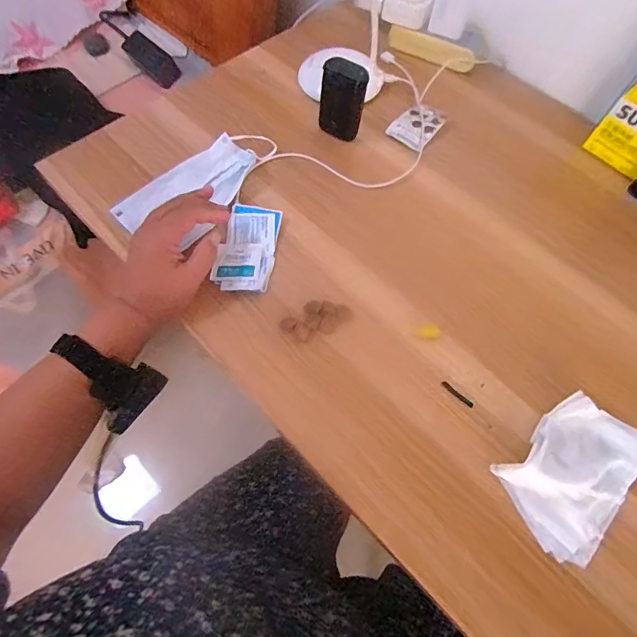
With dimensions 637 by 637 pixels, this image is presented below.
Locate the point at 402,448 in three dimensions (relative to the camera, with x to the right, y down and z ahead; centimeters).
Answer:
(7.6, 11.8, 39.7)

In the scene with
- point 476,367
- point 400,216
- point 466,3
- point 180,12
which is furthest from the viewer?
point 180,12

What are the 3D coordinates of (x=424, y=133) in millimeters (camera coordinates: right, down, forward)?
(136, -240, 545)

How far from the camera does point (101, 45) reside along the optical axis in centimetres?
89.2

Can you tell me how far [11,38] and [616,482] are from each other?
4.333 ft

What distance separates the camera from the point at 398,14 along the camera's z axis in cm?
59.1

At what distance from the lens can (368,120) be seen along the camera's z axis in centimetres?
56.1

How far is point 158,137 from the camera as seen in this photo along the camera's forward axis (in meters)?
0.516

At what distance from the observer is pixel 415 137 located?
0.543 m

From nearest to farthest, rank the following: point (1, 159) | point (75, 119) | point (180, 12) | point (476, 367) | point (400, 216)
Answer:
point (476, 367)
point (400, 216)
point (1, 159)
point (75, 119)
point (180, 12)

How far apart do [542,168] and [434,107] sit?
0.162 meters

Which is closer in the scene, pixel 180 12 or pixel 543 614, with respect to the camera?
pixel 543 614

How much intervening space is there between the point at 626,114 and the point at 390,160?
27.6cm

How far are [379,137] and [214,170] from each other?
0.720 ft

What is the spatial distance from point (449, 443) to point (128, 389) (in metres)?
0.310

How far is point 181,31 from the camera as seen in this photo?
92.4 cm

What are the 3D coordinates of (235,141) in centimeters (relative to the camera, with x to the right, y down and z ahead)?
(-10.2, -21.6, 50.6)

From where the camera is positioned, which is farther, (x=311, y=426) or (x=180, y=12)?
(x=180, y=12)

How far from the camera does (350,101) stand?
490mm

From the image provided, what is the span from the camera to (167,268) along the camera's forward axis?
377mm

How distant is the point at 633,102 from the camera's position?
496 millimetres

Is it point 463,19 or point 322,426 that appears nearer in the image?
point 322,426

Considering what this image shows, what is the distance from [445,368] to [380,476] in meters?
0.121
